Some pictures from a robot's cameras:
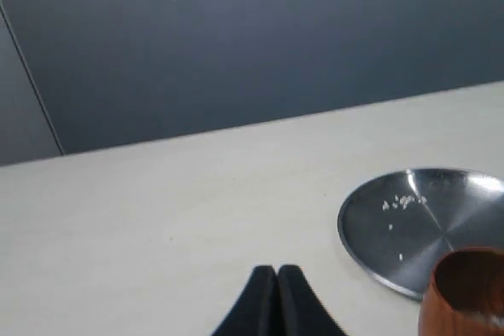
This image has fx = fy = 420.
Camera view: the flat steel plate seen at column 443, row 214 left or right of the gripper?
right
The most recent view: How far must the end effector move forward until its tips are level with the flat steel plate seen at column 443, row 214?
29.3 centimeters
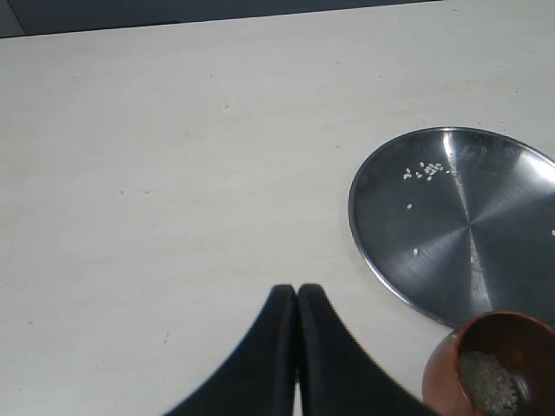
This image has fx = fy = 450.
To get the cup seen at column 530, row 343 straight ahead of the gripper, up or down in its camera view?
down
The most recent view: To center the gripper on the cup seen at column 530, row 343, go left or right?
right
